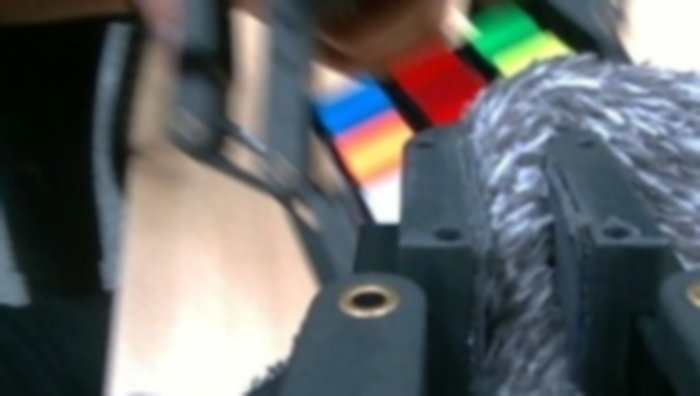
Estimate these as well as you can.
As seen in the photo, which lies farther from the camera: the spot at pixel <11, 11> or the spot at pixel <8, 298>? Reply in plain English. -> The spot at pixel <8, 298> is farther.
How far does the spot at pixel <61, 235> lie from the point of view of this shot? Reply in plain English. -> Looks like 0.522 m.
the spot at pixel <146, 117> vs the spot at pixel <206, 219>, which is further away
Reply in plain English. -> It would be the spot at pixel <146, 117>.
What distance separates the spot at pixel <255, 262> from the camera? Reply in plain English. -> Roughly 0.296 m from the viewpoint.
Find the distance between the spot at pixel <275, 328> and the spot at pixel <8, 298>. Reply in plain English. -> Around 0.983 m, point to point.
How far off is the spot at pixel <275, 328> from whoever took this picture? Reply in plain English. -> Approximately 0.271 m.
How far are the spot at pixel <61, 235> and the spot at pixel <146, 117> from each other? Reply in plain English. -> Roughly 0.191 m.
